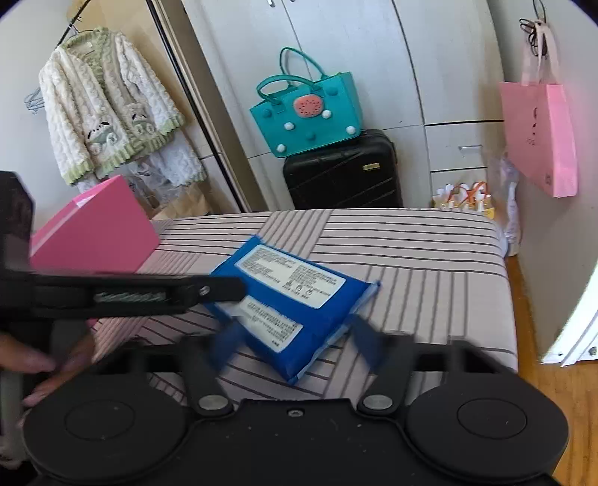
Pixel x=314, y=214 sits 28 cm from the camera.
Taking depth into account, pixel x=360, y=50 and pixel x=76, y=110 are 103 cm apart.
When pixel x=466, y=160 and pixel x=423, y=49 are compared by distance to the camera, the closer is pixel x=423, y=49.
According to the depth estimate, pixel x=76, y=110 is 67 cm from the camera.
